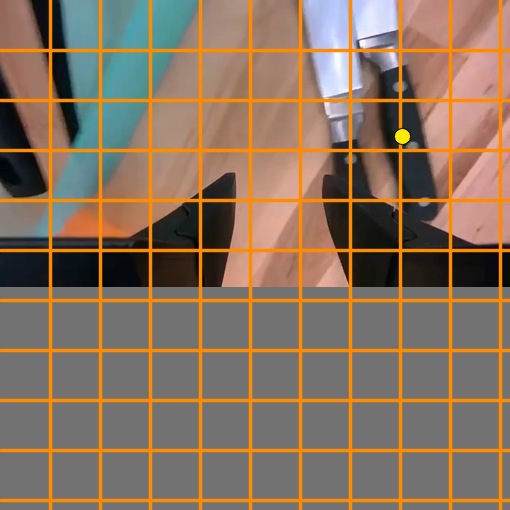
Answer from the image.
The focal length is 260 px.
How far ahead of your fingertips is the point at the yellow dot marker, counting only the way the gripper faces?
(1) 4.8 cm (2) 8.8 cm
1
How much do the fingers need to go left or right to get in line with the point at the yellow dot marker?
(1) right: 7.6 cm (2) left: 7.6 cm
1
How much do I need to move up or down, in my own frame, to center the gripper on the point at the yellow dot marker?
Up: 0.9 cm
